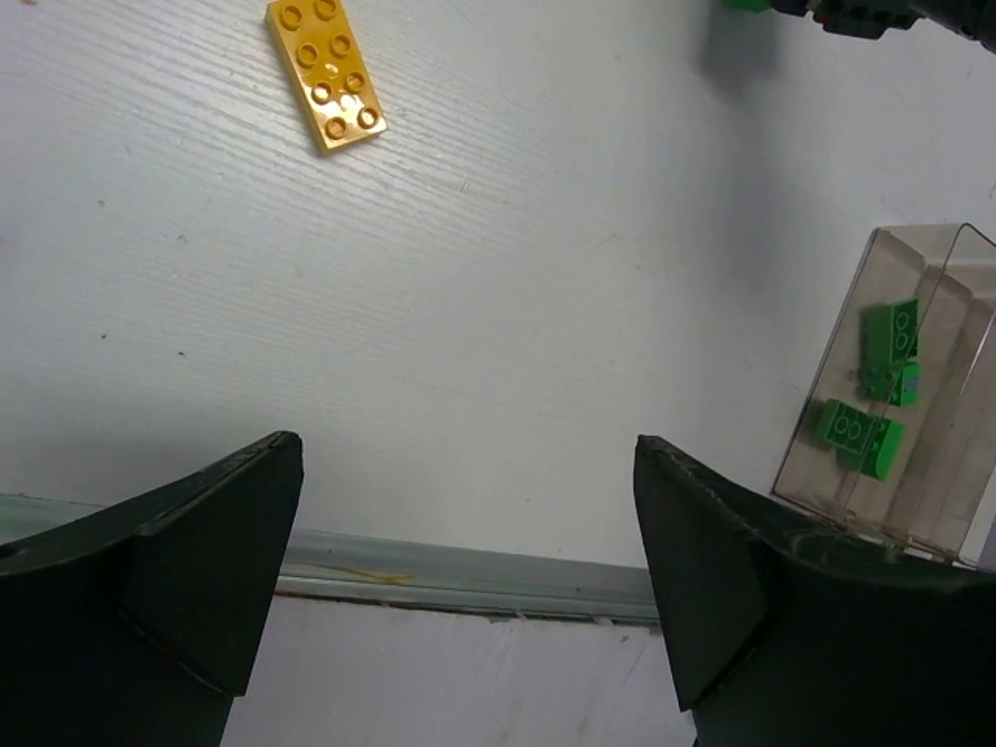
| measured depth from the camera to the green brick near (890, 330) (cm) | 46.0 |
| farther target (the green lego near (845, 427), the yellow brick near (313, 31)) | green lego |
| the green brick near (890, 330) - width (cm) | 3.9 |
